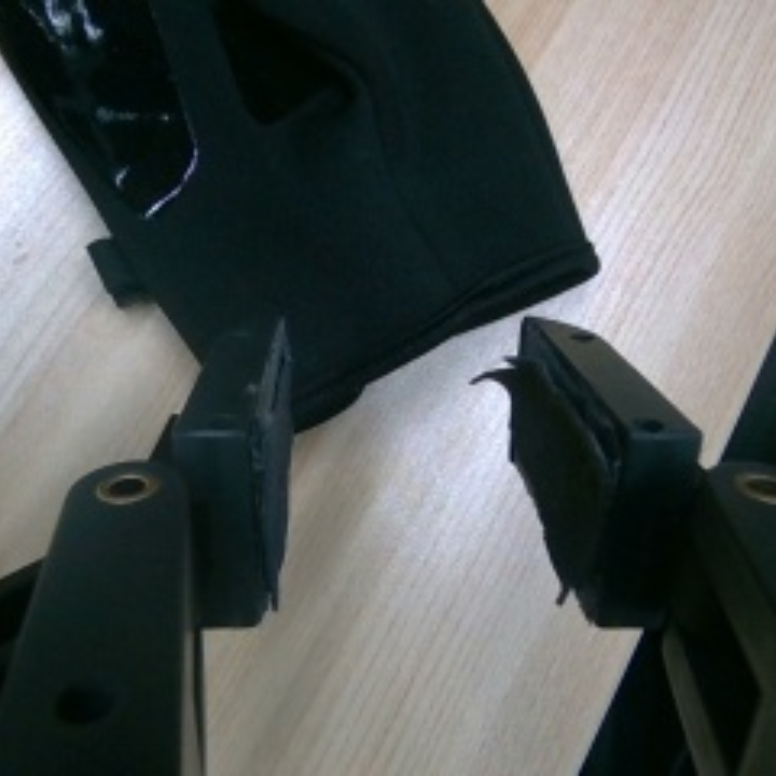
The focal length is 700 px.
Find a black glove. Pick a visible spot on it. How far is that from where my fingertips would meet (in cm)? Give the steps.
Where the fingertips would meet: at (386, 357), depth ≈ 10.8 cm
Black glove: at (305, 137), depth ≈ 13.4 cm
Ahead = object depth − fingertip depth = 13.4 − 10.8 = 2.6 cm
Right of the fingertips ≈ -1.4 cm
Down from the fingertips ≈ -4.3 cm
Total distance = √(ahead² + right² + down²) = √(2.6² + (-1.4)² + (-4.3)²) = 5.2 cm
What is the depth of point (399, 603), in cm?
14.5
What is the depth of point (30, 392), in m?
0.138
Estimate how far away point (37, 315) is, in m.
0.139
